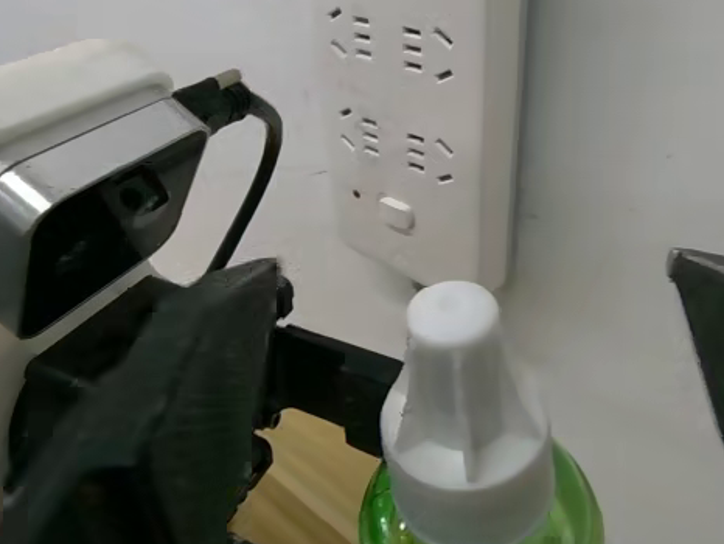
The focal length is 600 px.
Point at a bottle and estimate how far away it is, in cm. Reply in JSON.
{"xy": [476, 499], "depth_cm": 9.9}
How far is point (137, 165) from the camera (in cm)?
11.0
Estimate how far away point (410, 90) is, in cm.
23.0
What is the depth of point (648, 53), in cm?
20.0
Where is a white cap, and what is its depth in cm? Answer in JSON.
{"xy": [465, 426], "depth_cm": 9.7}
